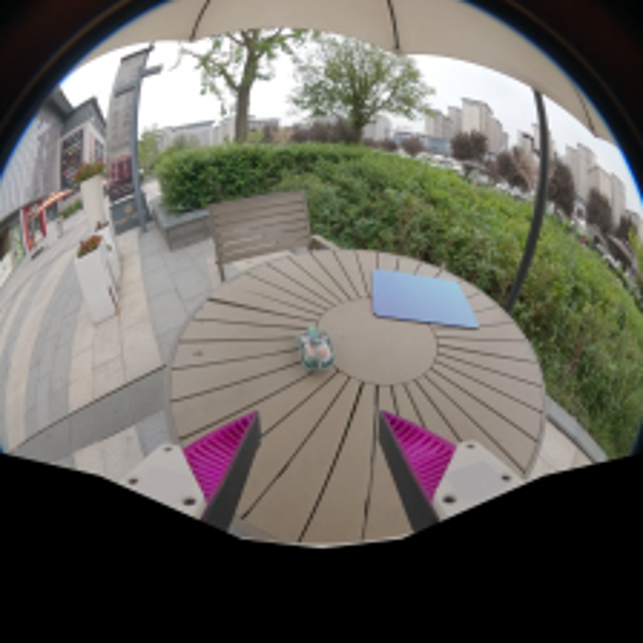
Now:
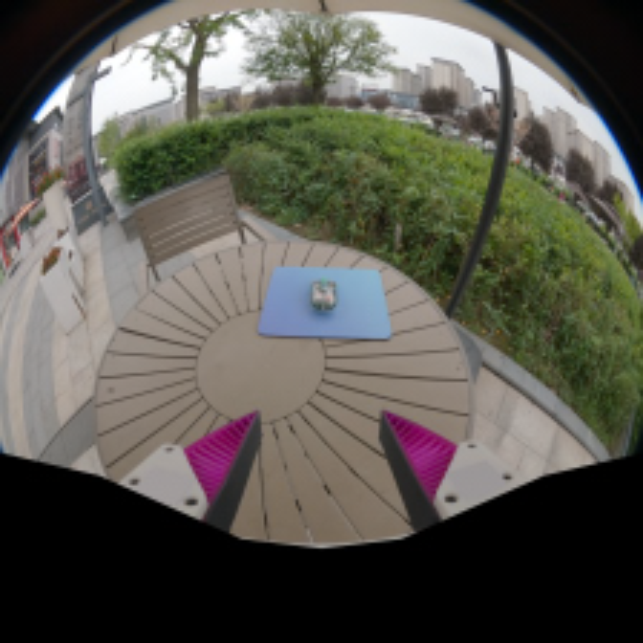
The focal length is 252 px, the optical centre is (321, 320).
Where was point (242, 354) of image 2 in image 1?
[362, 329]
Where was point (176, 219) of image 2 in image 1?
[250, 224]
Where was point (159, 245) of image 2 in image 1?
[229, 245]
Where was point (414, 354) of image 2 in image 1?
[498, 341]
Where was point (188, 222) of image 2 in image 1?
[261, 229]
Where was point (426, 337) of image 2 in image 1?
[502, 331]
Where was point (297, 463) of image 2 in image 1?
[431, 418]
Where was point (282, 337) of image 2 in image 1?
[396, 319]
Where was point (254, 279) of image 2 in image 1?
[355, 275]
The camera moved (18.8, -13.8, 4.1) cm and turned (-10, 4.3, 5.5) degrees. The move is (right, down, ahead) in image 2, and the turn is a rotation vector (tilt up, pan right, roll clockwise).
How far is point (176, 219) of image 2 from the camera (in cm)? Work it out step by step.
Same point in image 1: (250, 224)
Lens distortion: too large to triangulate
Estimated depth: about 91.2 cm
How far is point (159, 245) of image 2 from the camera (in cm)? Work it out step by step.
Same point in image 1: (229, 245)
Lens distortion: too large to triangulate
Estimated depth: about 90.7 cm
